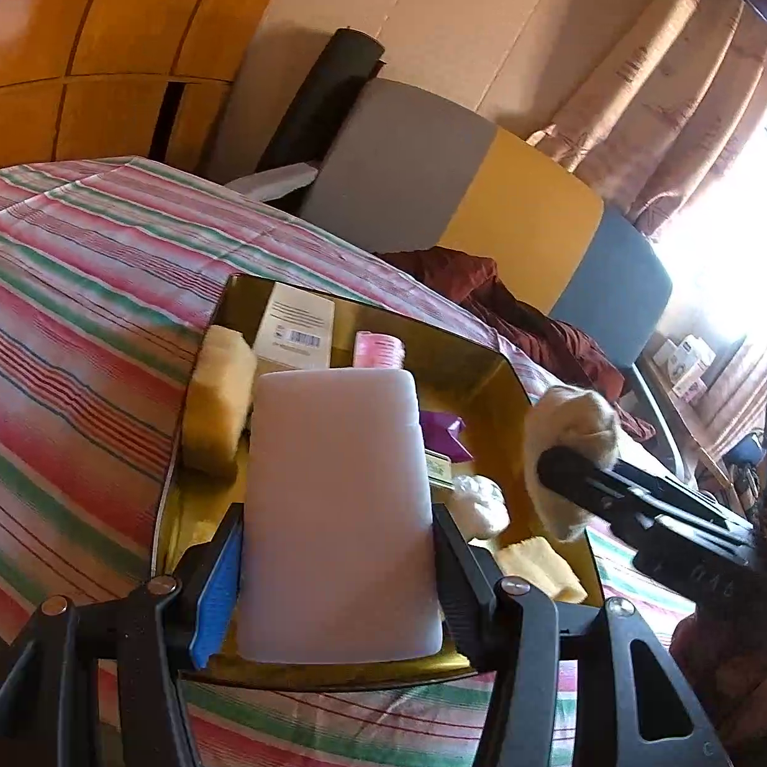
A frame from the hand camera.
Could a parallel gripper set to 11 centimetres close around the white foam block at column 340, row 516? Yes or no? Yes
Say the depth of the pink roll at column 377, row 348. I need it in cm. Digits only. 25.9
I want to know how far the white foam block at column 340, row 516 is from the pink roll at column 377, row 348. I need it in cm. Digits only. 17.2
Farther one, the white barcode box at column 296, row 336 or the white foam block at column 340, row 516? white barcode box
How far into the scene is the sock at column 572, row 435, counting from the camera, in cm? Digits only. 13.9
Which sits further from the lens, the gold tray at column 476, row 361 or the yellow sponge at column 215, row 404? gold tray
